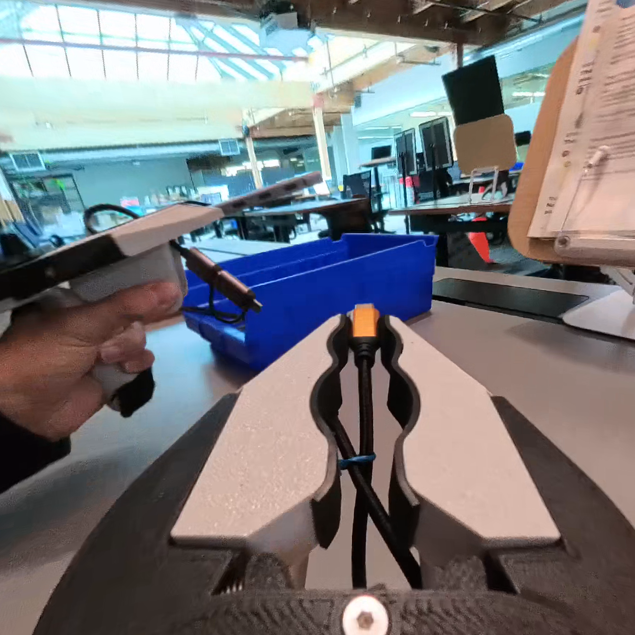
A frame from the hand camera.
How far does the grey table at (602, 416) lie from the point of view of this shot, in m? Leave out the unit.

0.255

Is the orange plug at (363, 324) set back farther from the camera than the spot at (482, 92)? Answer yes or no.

No.

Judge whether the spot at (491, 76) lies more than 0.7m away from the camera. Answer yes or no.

Yes.

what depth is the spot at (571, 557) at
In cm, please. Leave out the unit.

5.2

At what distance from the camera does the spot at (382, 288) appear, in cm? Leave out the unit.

47.6

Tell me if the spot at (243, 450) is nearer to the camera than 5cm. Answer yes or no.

No.

